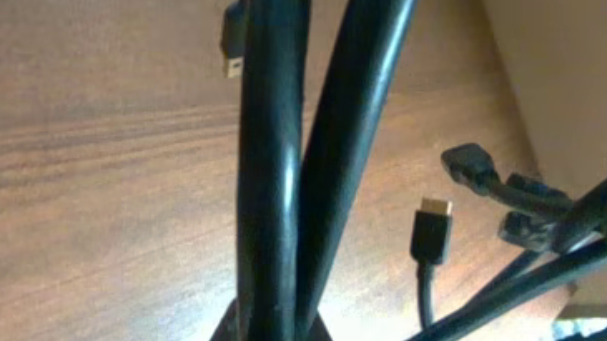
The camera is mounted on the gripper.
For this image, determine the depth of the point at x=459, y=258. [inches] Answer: 27.5 in.
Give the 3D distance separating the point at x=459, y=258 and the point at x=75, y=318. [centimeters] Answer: 48.7 cm.
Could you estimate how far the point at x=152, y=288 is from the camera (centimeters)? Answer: 40.0 cm.
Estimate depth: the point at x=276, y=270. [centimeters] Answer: 6.9 cm.
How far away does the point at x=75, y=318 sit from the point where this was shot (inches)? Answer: 14.1 in.
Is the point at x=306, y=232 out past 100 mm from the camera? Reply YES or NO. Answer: NO.
